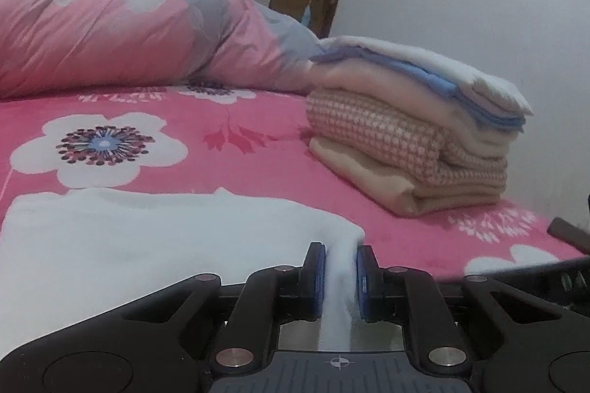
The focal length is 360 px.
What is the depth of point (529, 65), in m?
1.167
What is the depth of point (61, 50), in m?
0.430
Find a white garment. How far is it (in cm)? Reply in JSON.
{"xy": [397, 90], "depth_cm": 42.5}
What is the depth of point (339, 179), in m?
0.505
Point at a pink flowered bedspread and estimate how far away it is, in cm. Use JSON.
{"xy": [173, 140], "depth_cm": 46.2}
